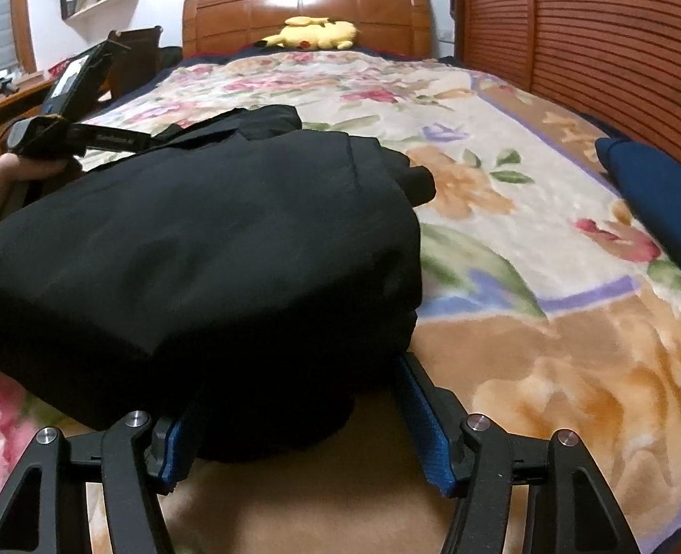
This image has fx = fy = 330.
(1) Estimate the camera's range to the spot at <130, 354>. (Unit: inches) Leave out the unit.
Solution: 3
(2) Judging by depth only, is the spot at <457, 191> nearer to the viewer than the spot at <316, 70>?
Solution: yes
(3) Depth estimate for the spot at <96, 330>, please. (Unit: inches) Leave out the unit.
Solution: 3
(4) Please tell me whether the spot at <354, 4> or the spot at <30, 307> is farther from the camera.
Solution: spot at <354, 4>
